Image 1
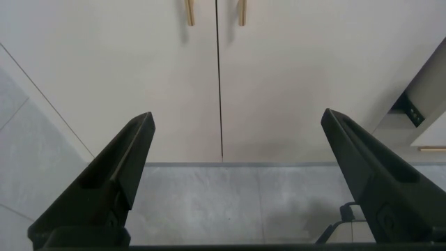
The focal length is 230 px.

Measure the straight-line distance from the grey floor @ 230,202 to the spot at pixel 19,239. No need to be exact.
50 centimeters

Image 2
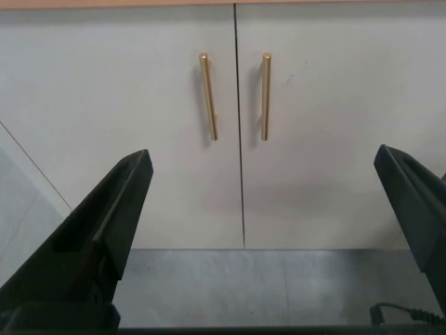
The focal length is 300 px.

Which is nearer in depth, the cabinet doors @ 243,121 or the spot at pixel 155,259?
The cabinet doors @ 243,121

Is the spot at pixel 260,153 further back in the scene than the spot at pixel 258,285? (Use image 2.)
No

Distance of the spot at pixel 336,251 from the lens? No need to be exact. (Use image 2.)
87 centimeters

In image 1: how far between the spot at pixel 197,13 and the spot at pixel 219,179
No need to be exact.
52 centimeters

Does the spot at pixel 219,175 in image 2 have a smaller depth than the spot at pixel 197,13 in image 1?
No

